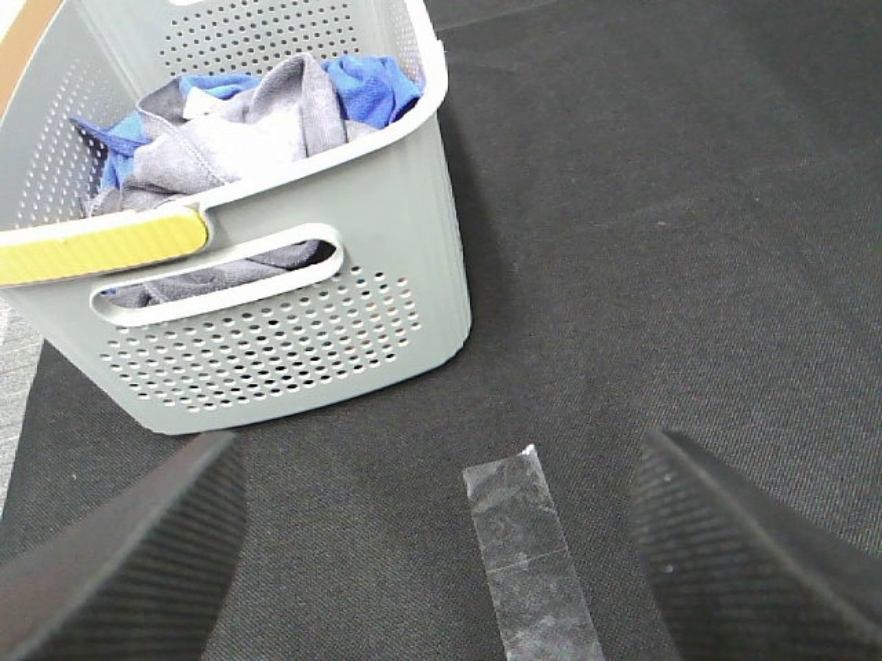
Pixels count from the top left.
Of the greyish-lavender towel located at <241, 131> and the grey perforated basket located at <319, 332>, which one is farther from the gripper's fingertips?
the greyish-lavender towel
For the grey perforated basket located at <319, 332> to end up at the yellow handle grip, does it shift right or left?
left
Which way along the left-right axis of the frame is the hand from the bright blue cloth located at <365, 86>?
right
If the robot picked up the grey perforated basket located at <319, 332> and carried it over to the bright blue cloth located at <365, 86>, would it move up or down in the image?
up
Which way in the image, up or down, should the robot move the yellow handle grip to put it at the greyish-lavender towel located at <241, 131>?
up
Quick one: is the yellow handle grip farther from the lens than the bright blue cloth located at <365, 86>, or closer?
closer
